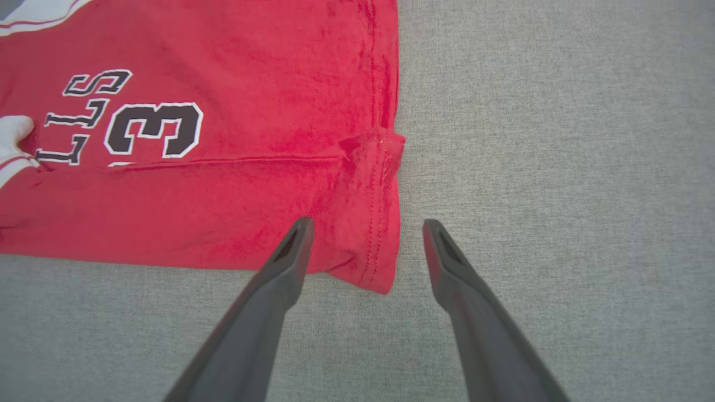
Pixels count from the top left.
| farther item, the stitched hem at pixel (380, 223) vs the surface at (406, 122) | The surface at (406, 122) |
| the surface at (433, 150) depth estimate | 17.7 centimeters |
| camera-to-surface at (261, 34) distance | 21.1 centimeters |
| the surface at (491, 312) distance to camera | 6.7 centimeters |
